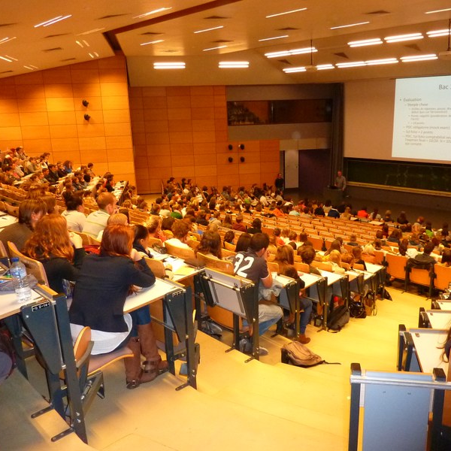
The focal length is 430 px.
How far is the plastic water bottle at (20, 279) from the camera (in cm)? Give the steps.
Endpoints: (14, 257), (26, 302)
Real size ≈ 30.2 cm
Size in the image = √((26 − 14)² + (302 − 257)²) = 47 px
Depth = focal length × real size / size in the image = 430 × 30.2 / 47 = 276.3 cm
